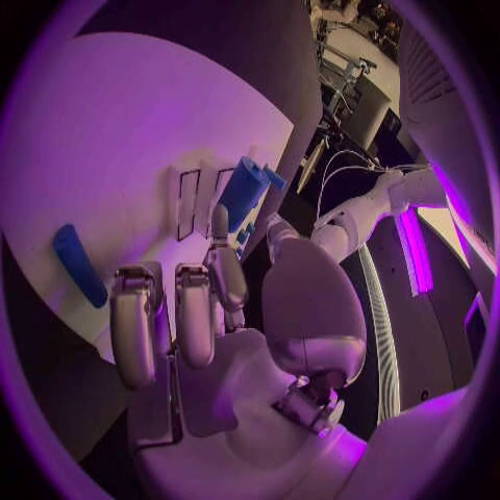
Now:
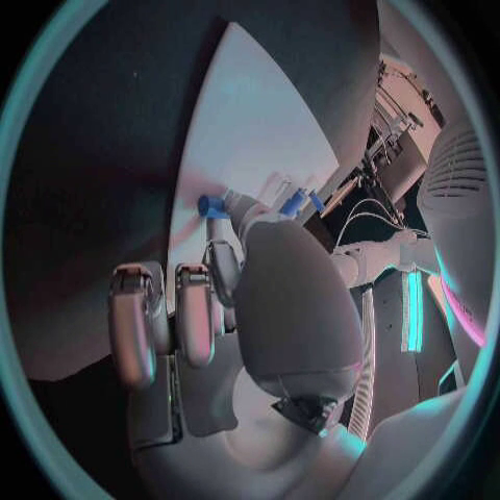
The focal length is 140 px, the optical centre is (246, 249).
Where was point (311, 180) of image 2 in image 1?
[257, 154]
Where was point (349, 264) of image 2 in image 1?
[336, 233]
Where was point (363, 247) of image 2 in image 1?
[346, 208]
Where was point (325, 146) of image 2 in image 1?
[254, 97]
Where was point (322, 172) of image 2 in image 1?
[269, 138]
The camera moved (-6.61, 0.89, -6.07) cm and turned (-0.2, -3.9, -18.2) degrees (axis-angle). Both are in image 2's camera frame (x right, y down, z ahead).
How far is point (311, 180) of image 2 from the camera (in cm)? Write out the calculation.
Same point in image 1: (257, 154)
Lens distortion: too large to triangulate
Estimated depth ~ 24.4 cm
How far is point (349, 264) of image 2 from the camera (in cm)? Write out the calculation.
Same point in image 1: (336, 233)
Lens distortion: too large to triangulate
Estimated depth ~ 33.8 cm
